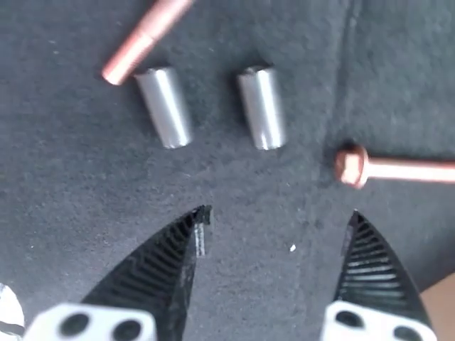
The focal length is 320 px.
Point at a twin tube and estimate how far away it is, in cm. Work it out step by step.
Position in the image: (261, 107)
Edges: (255, 66), (268, 149)
Apparent span = √((268 − 255)² + (149 − 66)²) = 84 px
True span ≈ 4.2 cm
Distance from the camera = focal length × true span / apparent span = 320 × 4.2 / 84 = 16.0 cm
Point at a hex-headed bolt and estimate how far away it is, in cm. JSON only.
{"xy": [394, 169], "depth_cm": 18.1}
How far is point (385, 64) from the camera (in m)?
0.160
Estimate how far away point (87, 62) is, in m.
0.158
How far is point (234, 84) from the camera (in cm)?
16.3
